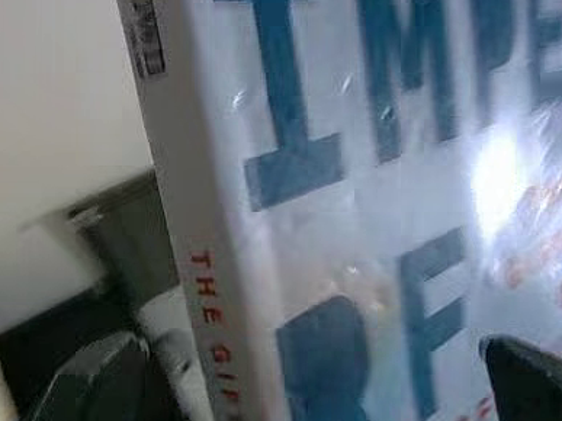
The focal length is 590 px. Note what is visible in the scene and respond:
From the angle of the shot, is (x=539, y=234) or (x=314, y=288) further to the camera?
(x=539, y=234)

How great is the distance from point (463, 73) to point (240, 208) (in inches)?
2.77

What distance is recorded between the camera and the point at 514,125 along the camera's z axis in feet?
0.499

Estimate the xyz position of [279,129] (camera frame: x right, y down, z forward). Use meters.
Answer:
(0.000, -0.014, 0.101)

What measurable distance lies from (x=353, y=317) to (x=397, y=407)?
0.085 ft

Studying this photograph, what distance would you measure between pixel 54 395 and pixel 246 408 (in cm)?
3.6

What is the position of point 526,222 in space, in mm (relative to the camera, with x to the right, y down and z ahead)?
(65, 3, 157)

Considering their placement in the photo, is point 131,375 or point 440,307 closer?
point 131,375

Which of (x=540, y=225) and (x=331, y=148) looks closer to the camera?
(x=331, y=148)

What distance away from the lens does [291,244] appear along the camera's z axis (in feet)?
0.337

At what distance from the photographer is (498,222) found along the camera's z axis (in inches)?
5.83

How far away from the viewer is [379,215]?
0.119 m

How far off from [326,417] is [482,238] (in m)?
0.062

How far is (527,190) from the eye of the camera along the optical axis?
0.157 m

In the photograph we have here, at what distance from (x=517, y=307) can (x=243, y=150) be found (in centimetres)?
9.6

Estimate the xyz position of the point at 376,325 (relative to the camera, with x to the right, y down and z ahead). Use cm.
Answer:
(1.9, 2.3, 11.9)

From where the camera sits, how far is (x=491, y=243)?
0.480 feet

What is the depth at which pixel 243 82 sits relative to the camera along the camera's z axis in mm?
96

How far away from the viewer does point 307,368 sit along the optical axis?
0.106 metres

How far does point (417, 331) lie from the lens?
0.128 metres

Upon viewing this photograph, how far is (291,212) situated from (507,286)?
0.076m
